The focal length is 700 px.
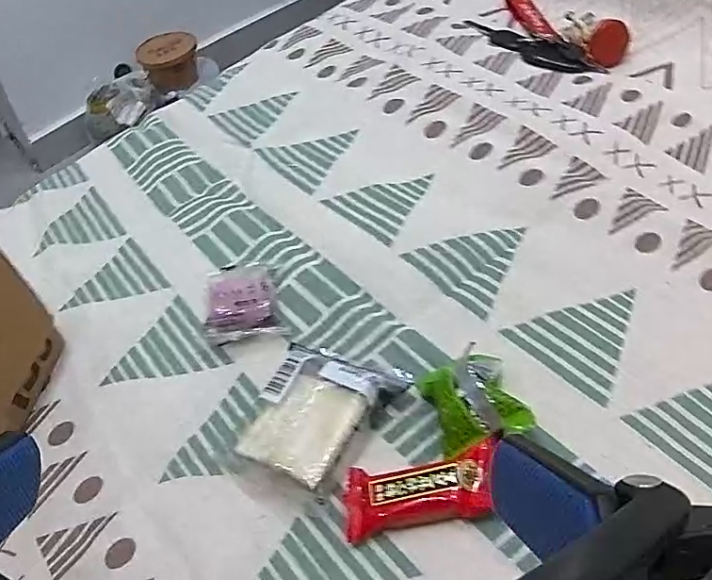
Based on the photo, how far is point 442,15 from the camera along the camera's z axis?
633 mm

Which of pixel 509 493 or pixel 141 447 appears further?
pixel 141 447

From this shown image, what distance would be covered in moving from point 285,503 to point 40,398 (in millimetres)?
177

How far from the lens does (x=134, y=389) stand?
15.19 inches

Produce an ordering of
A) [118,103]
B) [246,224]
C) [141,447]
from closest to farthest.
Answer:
[141,447] → [246,224] → [118,103]

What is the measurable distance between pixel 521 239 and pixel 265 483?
208mm

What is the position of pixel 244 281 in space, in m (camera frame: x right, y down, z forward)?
(-0.066, -0.005, 0.412)

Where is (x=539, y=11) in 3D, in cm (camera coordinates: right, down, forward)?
(17.2, -24.8, 59.0)

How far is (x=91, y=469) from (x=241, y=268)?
152 mm

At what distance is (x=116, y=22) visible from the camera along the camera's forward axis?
1.439m

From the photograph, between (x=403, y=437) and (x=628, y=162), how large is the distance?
0.822 ft

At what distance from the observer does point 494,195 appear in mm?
447

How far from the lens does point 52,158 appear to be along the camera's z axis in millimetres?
1488

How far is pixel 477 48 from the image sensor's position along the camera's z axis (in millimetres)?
577

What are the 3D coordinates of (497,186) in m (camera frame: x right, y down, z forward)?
(0.094, -0.067, 0.452)

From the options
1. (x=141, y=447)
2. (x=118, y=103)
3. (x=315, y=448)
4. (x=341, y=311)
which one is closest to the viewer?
(x=315, y=448)

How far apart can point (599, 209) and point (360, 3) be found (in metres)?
0.382

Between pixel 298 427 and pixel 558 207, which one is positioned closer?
pixel 298 427

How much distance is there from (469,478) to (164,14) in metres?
1.489

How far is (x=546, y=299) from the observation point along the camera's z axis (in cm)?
38.0

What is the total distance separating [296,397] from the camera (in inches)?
13.37

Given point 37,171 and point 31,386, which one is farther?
point 37,171

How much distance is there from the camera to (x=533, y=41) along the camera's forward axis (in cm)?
56.2
